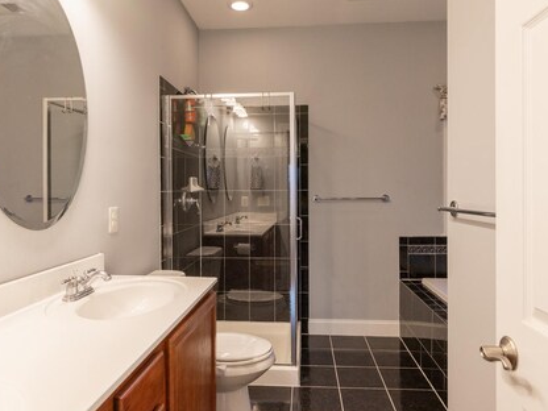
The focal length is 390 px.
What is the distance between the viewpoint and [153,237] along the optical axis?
7.77 ft

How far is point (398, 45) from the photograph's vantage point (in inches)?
132

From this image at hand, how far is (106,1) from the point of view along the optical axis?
1778 mm

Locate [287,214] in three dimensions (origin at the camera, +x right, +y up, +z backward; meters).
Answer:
(0.09, -0.06, -2.75)

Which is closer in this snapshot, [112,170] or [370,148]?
[112,170]

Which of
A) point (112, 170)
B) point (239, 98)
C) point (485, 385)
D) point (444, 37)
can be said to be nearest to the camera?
point (485, 385)

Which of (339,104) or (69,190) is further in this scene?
(339,104)

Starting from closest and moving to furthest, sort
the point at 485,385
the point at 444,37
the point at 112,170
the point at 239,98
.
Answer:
the point at 485,385, the point at 112,170, the point at 239,98, the point at 444,37

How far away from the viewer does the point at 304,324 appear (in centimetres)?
346

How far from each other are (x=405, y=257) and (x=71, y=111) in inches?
109

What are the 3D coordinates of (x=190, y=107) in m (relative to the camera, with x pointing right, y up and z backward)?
(-0.58, 0.67, -2.67)

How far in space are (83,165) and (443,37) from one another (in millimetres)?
3034

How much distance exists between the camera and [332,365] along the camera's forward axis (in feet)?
9.33

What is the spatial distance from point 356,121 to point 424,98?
0.59 metres

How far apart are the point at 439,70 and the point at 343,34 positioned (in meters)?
0.86

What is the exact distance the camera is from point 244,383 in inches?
77.4

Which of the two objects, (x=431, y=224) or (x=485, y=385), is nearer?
(x=485, y=385)

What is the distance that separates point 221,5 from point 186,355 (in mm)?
2644

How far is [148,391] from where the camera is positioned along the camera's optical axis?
3.27 ft

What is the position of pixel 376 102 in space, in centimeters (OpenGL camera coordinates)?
(87, 89, -339)

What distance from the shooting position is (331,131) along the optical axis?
11.2 feet

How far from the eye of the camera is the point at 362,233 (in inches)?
134

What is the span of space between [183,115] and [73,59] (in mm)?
1146
